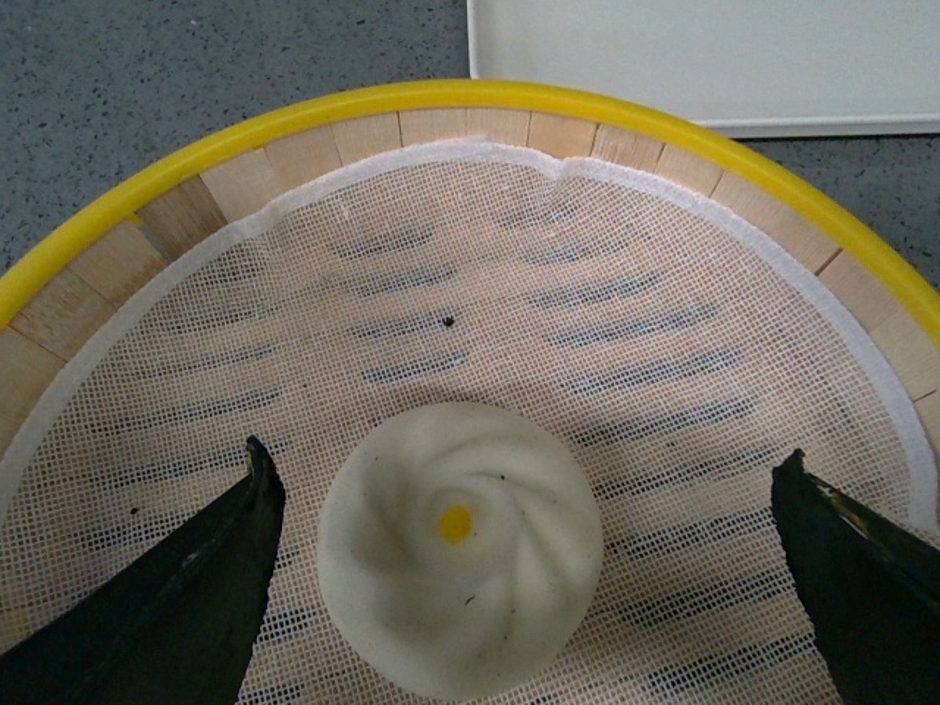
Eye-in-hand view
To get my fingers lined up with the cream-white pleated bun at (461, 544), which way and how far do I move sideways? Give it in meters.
Approximately 0.010 m left.
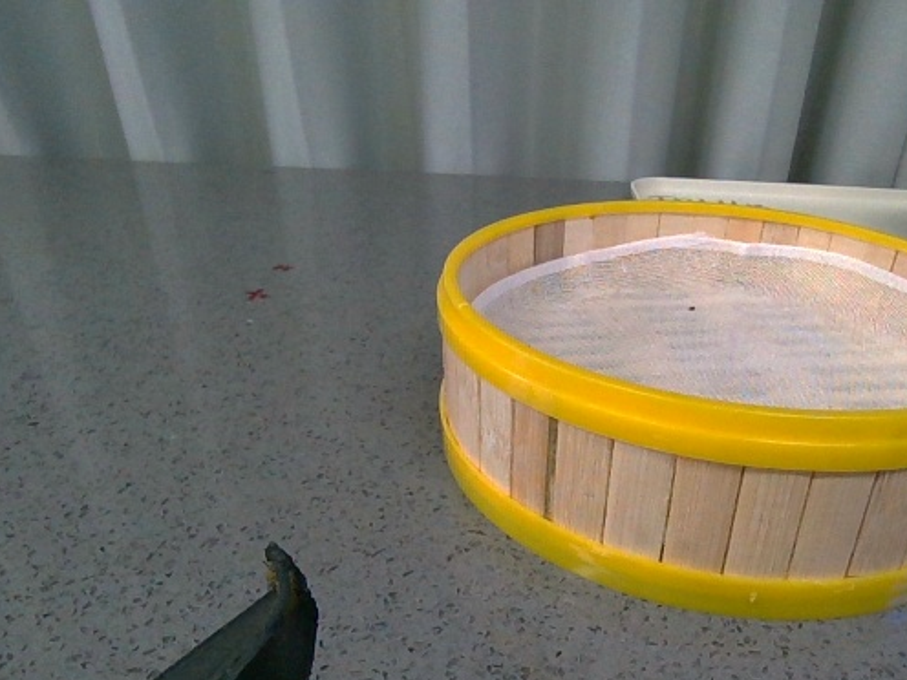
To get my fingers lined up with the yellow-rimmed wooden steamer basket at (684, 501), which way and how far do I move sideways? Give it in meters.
Approximately 0.028 m right.
